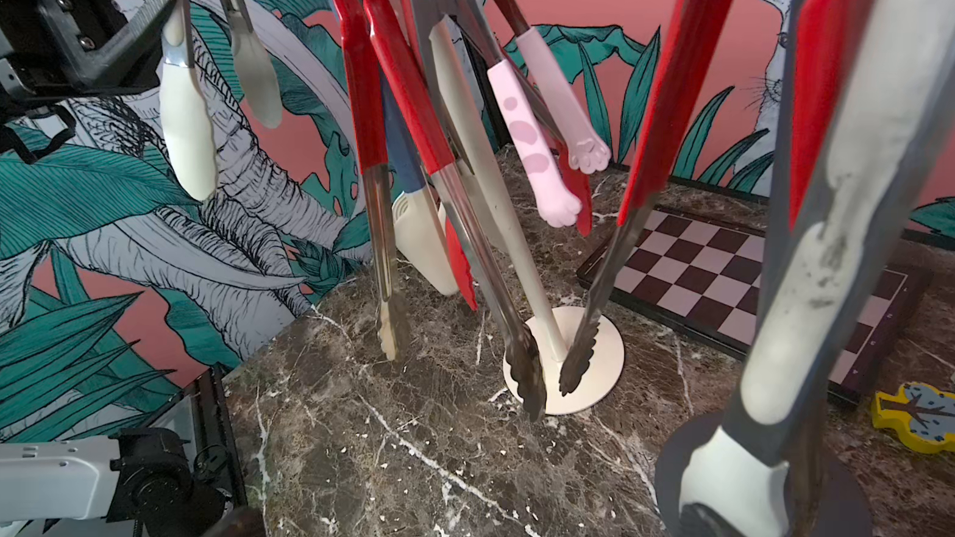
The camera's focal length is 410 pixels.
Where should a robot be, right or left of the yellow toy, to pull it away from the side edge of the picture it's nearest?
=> Left.
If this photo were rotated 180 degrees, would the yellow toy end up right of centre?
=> No.
